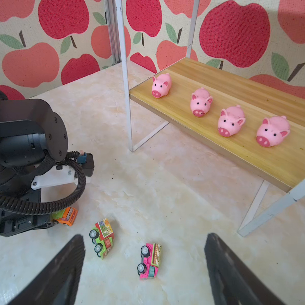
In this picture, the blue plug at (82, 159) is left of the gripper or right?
Left.
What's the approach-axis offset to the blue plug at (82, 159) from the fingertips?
7.6 in.
